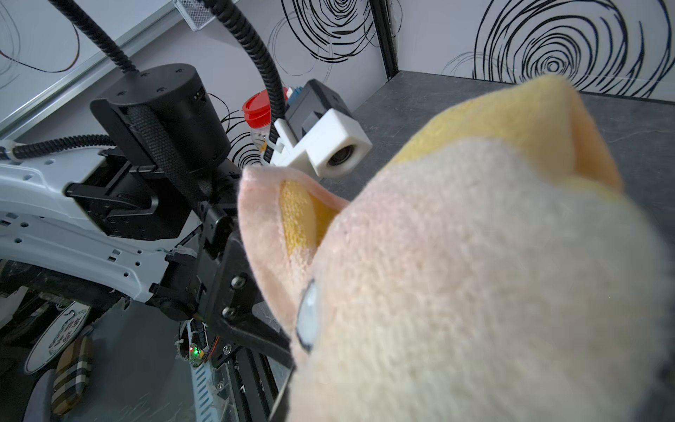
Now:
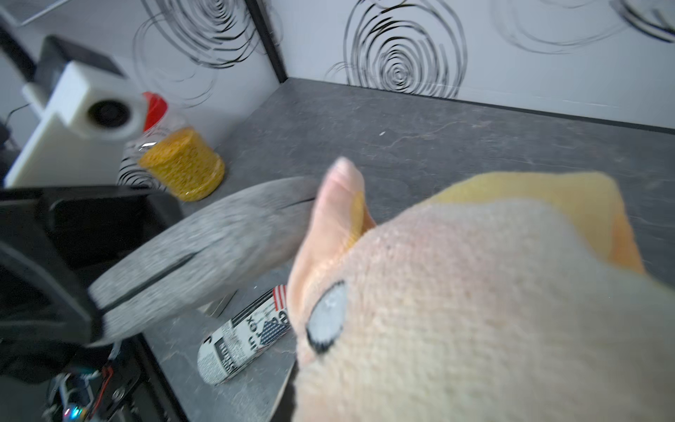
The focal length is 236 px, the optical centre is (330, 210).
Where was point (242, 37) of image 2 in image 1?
[360, 30]
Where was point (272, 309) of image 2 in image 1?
hidden
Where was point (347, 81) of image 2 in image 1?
[472, 75]
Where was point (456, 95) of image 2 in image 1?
[650, 93]
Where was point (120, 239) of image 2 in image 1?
hidden
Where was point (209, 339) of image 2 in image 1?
hidden
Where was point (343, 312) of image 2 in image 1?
moved
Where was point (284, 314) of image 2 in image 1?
hidden
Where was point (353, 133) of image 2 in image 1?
hidden
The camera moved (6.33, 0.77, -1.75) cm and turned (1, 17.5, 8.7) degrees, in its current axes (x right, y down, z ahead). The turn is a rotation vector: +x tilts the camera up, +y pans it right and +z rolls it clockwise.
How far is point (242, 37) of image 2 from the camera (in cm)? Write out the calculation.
Same point in image 1: (360, 30)
Lens distortion: small, but non-square pixels can throw off triangulation
Estimated depth ≈ 70.7 cm
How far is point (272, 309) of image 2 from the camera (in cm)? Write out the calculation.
Same point in image 1: hidden, so can't triangulate
Estimated depth ≈ 34.3 cm
